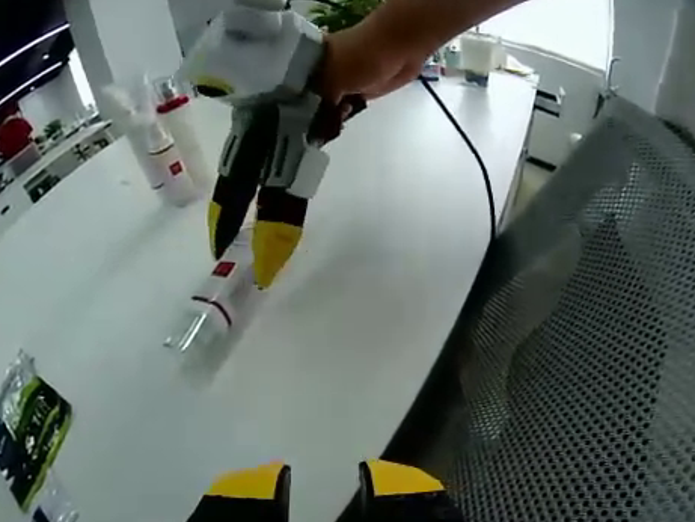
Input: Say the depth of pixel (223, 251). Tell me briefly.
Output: Along the camera's viewing axis, pixel (223, 251) is 23.9 centimeters out.
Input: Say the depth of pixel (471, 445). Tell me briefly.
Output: Along the camera's viewing axis, pixel (471, 445) is 14.3 centimeters out.
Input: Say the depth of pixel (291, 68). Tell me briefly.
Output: Along the camera's viewing axis, pixel (291, 68) is 15.9 centimeters out.
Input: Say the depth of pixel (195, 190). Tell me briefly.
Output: Along the camera's viewing axis, pixel (195, 190) is 36.3 centimeters out.
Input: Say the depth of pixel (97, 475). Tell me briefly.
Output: Along the camera's viewing axis, pixel (97, 475) is 12.6 centimeters out.
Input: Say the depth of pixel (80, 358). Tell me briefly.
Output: Along the camera's viewing axis, pixel (80, 358) is 19.9 centimeters out.
